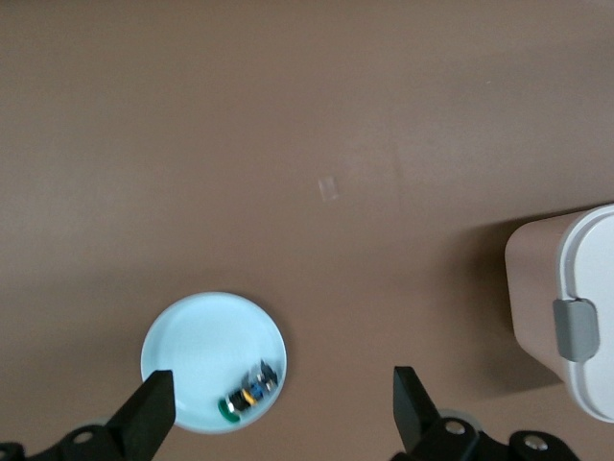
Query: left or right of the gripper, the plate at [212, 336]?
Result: left
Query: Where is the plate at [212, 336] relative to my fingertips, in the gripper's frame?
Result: left: 12.0 cm, down: 10.2 cm, forward: 32.2 cm
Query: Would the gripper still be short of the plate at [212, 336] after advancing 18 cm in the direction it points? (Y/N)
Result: Y
